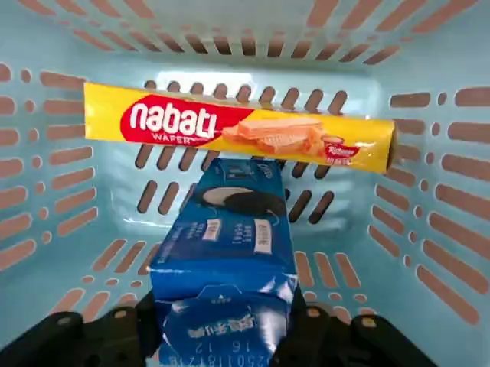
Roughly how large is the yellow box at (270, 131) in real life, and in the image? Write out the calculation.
True span ≈ 19.2 cm
Endpoints: (85, 110), (391, 145)
Span in the image = √((391 − 85)² + (145 − 110)²) = 308 px
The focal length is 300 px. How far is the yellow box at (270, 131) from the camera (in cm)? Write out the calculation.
Depth = focal length × true span ÷ span in the image = 300 × 19.2 ÷ 308 = 18.7 cm
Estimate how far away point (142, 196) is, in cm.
29.9
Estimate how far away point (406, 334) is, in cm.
18.7
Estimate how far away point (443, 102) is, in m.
0.185
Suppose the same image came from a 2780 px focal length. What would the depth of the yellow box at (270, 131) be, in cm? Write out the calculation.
Depth = focal length × true span ÷ span in the image = 2780 × 19.2 ÷ 308 = 173.3 cm
